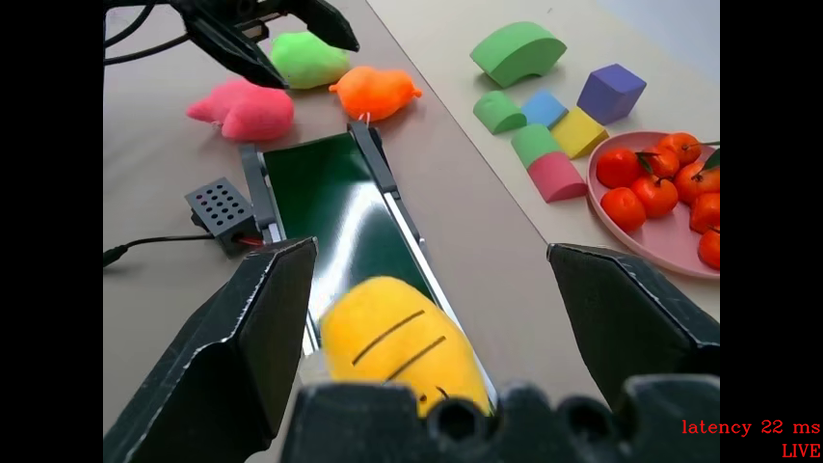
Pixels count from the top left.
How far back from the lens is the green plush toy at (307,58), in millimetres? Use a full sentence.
From where the picture was taken, the green plush toy at (307,58) is about 442 mm away.
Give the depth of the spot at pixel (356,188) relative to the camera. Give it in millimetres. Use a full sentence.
The distance between the camera and the spot at pixel (356,188) comes out to 304 mm.
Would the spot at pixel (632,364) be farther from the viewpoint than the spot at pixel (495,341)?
no
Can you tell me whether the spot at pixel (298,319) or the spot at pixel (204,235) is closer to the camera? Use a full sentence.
From the camera's viewpoint, the closer of the spot at pixel (298,319) and the spot at pixel (204,235) is the spot at pixel (298,319).
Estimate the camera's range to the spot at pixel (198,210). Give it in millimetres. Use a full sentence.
The spot at pixel (198,210) lies at roughly 317 mm from the camera.
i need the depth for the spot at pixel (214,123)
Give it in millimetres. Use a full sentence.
The distance between the lens and the spot at pixel (214,123) is 386 mm.
